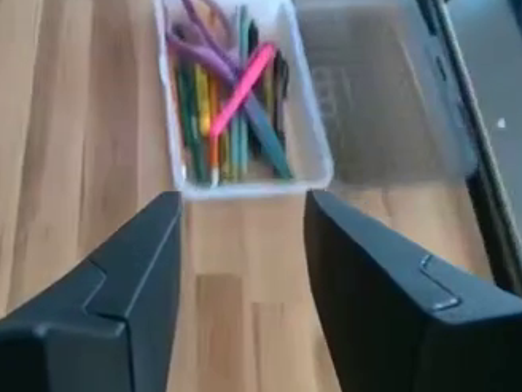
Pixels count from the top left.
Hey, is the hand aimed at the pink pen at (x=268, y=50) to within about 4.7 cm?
No
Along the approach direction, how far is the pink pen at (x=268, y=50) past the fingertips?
37.4 cm
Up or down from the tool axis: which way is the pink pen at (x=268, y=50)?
Down
